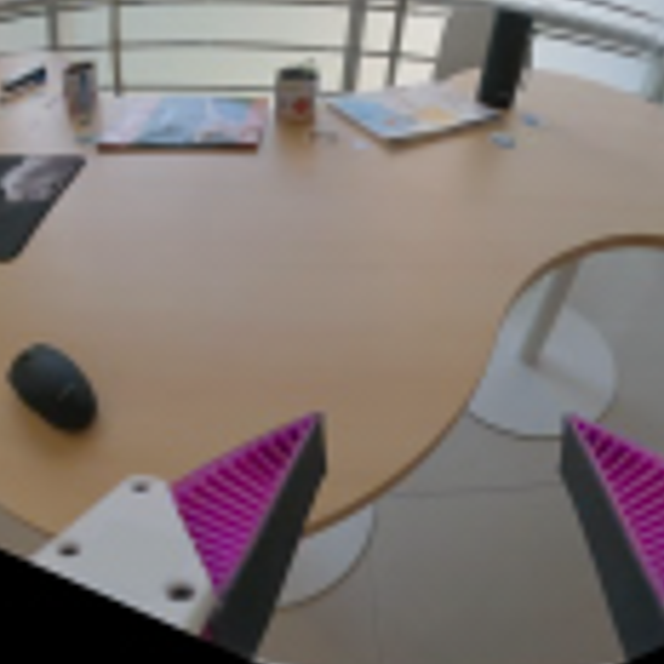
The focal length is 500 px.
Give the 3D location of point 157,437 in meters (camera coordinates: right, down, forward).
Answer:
(-0.148, 0.092, 0.394)

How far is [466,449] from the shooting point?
123.7 centimetres

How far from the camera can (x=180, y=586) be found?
8.1 centimetres

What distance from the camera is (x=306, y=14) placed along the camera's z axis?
5.942 ft

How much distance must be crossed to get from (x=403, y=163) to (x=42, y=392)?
58.2cm

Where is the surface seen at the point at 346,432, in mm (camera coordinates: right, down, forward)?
(9, 83, 408)

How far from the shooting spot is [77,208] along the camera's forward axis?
59.7 centimetres

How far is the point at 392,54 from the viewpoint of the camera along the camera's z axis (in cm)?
184.8

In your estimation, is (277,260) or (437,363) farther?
(277,260)

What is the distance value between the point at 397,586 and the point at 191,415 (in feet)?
2.63

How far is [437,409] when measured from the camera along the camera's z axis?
1.391 feet

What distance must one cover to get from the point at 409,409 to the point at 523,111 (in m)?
0.78

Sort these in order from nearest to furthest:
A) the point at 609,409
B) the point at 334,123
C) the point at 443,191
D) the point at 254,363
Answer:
1. the point at 254,363
2. the point at 443,191
3. the point at 334,123
4. the point at 609,409

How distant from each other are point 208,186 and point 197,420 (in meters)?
0.36

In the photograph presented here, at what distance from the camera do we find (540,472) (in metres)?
1.18

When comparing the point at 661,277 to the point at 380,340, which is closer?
the point at 380,340

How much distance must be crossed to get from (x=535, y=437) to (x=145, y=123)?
1173mm

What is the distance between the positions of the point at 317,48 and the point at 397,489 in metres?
1.77

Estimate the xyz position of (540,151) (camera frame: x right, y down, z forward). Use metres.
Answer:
(0.359, -0.310, 0.776)

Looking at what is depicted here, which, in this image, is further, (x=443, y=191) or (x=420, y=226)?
(x=443, y=191)

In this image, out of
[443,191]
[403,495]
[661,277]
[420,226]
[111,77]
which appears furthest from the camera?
[111,77]

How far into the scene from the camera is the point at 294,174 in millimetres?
675

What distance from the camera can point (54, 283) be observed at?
50.2 centimetres
